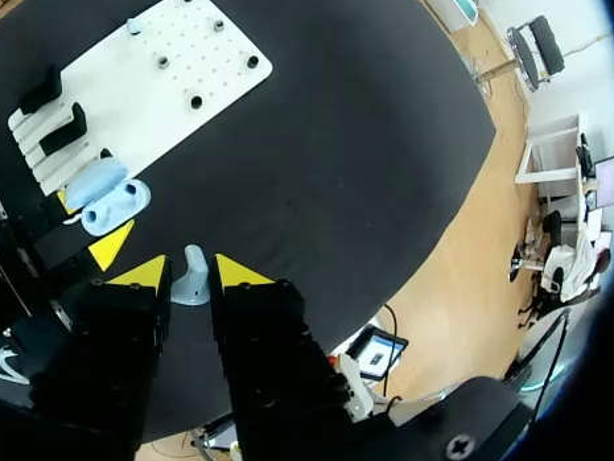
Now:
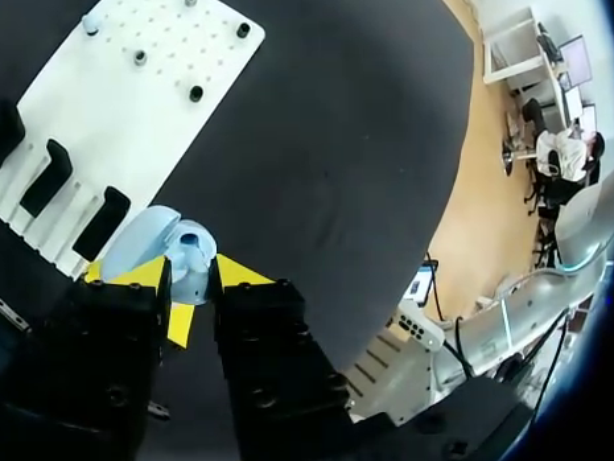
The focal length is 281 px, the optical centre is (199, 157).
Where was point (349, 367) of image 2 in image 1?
hidden
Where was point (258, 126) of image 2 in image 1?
[240, 143]
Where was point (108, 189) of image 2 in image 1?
[104, 150]
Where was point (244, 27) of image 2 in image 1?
[254, 59]
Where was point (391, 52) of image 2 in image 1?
[395, 115]
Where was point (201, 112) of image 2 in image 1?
[197, 119]
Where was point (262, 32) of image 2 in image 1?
[270, 67]
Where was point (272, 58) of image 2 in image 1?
[275, 92]
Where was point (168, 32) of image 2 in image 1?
[192, 48]
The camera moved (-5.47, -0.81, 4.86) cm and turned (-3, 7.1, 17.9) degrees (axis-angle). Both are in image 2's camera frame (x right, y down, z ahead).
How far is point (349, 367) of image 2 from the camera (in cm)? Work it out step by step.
Match in image 1: hidden, so can't triangulate
Estimated depth ~ 23.8 cm
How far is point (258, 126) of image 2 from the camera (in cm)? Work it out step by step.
Match in image 1: (240, 143)
Lens distortion: small
Corrected for the turn = (240, 143) rotated by (3, -7.1, -17.9) degrees = (197, 122)
Disparity in x = 197 - 258 = -61 px
Pixels from centre = 197 - 199 = -2 px
Depth = (focal length * move right - pixels from centre * move ahead) / disparity = (281 * (-5.47) - (-2) * 4.86) / (-61) = (-1537.07 - (-9.72)) / (-61) = -1527.35 / (-61) = 25.0 cm
